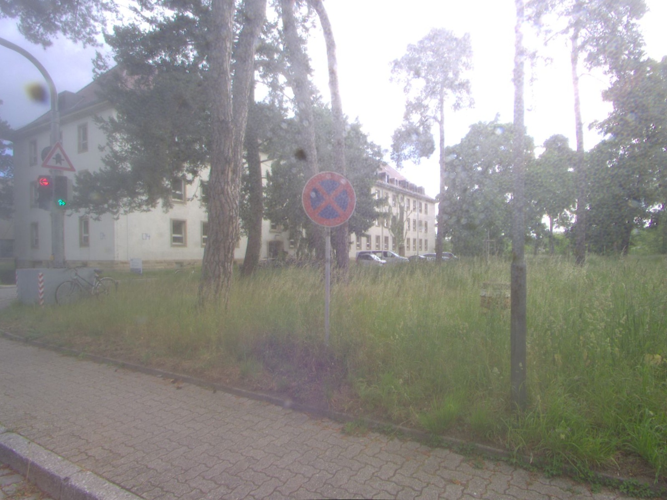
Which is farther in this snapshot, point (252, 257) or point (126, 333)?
point (252, 257)

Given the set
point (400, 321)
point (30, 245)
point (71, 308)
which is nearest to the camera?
point (400, 321)

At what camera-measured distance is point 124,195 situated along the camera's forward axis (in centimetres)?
1604

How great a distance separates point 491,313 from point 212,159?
5171 millimetres

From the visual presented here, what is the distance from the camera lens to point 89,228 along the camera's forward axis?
35.1 m

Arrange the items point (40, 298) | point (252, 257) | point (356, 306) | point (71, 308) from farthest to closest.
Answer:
1. point (252, 257)
2. point (40, 298)
3. point (71, 308)
4. point (356, 306)

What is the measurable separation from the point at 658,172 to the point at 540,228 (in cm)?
1172

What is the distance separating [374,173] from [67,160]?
21397 millimetres

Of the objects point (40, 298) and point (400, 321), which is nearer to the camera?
point (400, 321)

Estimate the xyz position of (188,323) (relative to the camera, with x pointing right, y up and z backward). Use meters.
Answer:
(-1.97, -0.96, -5.63)

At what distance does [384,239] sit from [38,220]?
46.6m

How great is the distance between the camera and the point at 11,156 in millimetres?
40683

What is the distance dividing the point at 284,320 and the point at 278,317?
242mm

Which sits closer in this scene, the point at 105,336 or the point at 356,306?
the point at 356,306

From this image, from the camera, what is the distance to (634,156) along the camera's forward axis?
132 ft

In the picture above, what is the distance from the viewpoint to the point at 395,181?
71.3 metres

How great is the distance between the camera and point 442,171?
32.1m

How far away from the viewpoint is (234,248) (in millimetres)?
7301

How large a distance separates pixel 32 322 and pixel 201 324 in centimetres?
464

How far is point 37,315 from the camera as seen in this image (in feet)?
28.5

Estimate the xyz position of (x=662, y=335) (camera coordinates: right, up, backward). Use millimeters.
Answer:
(2828, -710, -3413)

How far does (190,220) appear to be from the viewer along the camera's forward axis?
35.3 m

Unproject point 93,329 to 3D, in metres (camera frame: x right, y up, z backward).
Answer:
(-3.89, -1.24, -6.75)
